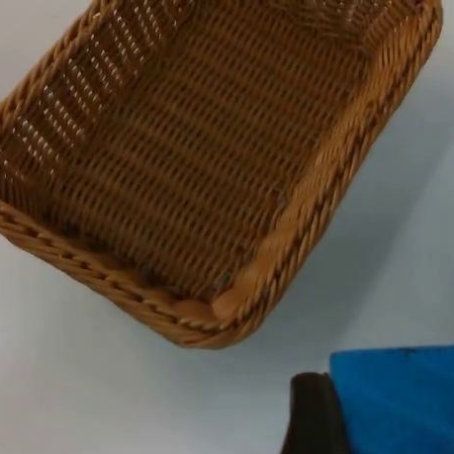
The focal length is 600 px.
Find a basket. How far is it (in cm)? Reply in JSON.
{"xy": [176, 153], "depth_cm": 40.7}
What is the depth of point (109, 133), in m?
0.408
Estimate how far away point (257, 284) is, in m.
0.323
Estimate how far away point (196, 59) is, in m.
0.435
